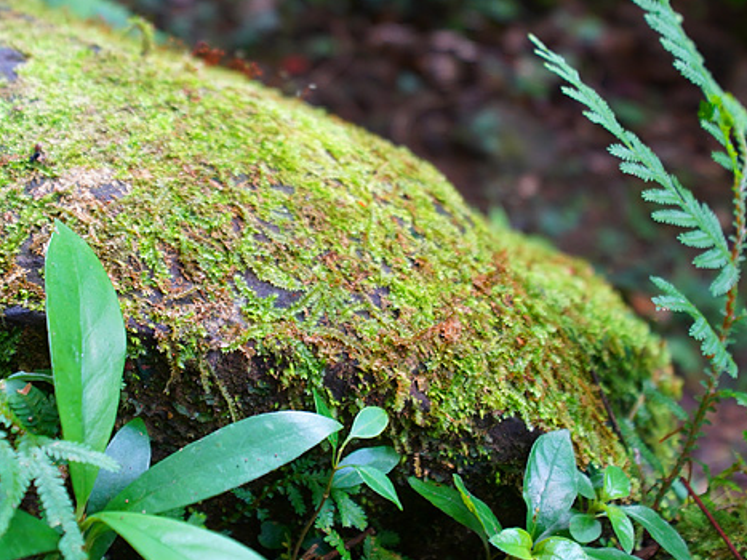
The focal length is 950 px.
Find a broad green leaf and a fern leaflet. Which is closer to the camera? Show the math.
Broad green leaf: at (83, 346), depth ~ 22.1 cm
Fern leaflet: at (651, 173), depth ~ 25.2 cm
Compare the depths: 22.1 < 25.2
Closer to the camera: broad green leaf
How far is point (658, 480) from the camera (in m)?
0.290
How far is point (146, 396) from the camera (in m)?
0.251
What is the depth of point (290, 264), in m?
0.273
